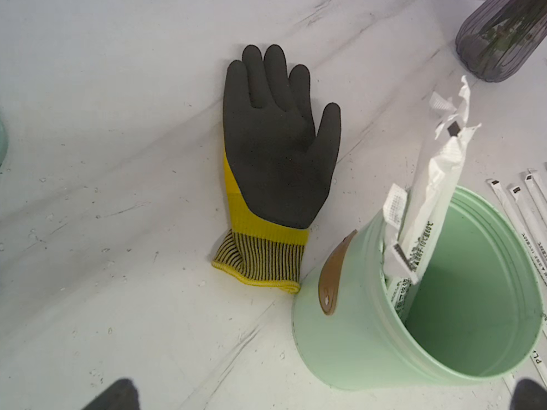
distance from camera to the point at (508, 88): 52cm.
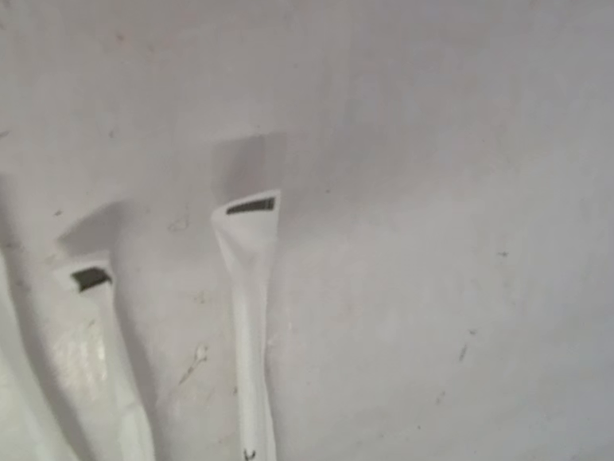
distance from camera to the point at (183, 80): 11cm.
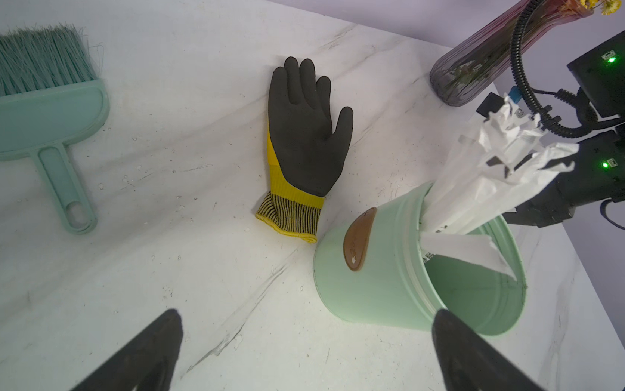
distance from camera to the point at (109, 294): 21cm.
